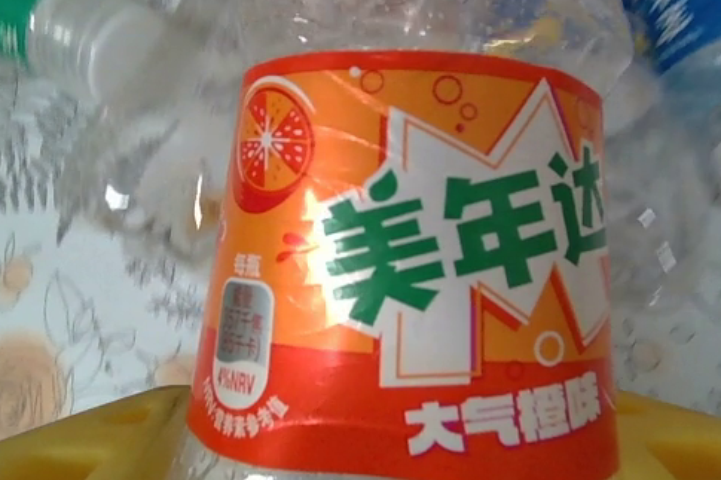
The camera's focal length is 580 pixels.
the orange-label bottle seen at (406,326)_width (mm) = 48
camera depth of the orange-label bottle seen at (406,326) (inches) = 2.4
